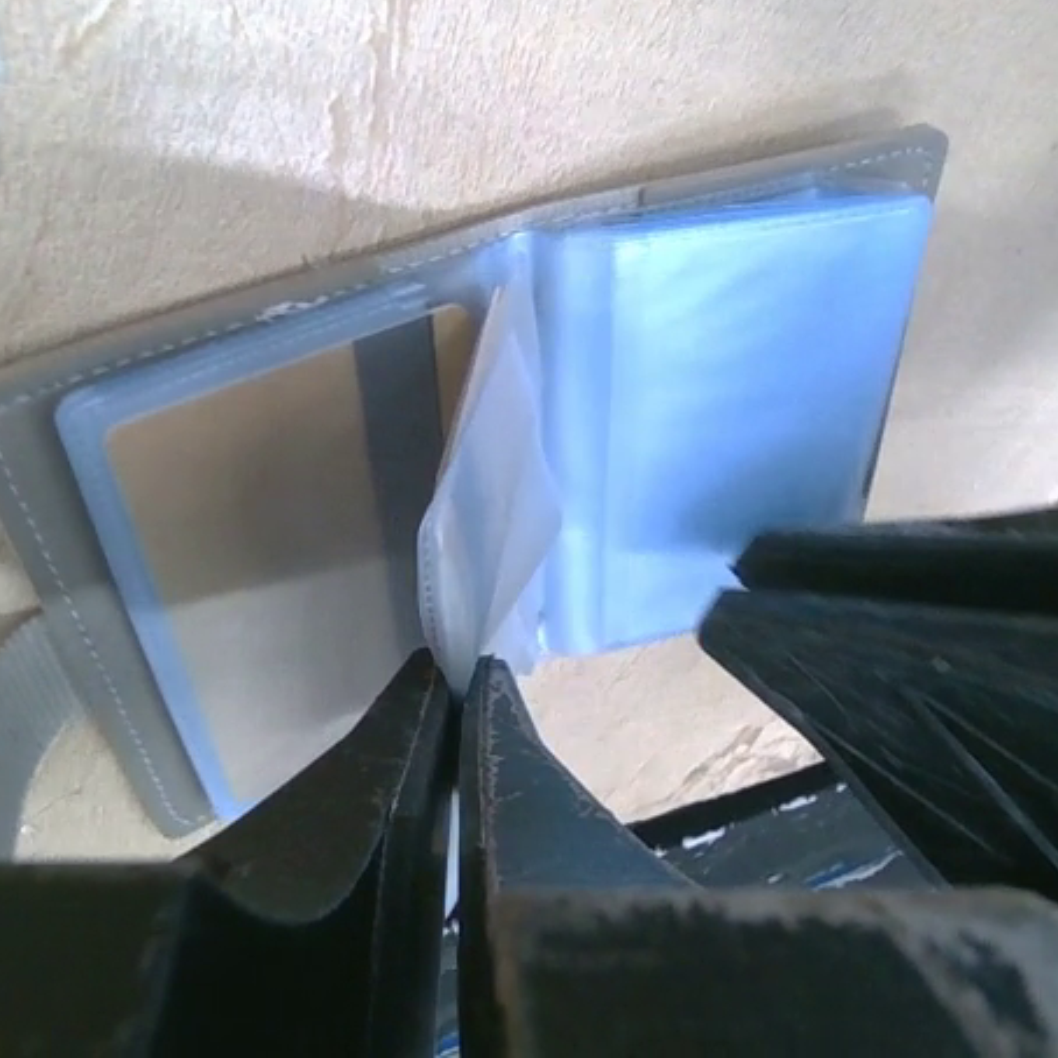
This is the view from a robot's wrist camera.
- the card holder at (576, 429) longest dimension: 14.7 centimetres.
